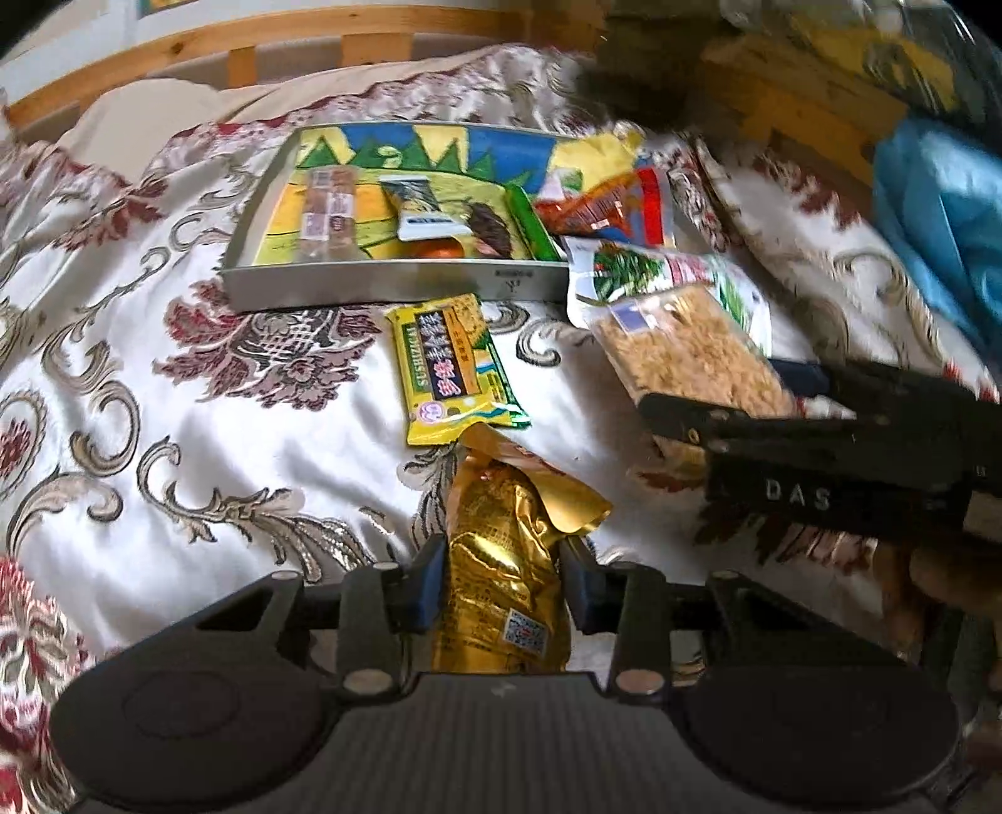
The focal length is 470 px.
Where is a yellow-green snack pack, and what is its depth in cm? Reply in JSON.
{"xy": [454, 377], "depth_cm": 22.9}
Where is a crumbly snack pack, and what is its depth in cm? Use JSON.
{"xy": [673, 343], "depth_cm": 21.4}
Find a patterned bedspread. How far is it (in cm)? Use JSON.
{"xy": [186, 448], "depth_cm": 19.6}
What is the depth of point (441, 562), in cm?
12.7
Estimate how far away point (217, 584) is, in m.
0.149
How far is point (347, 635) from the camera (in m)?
0.071
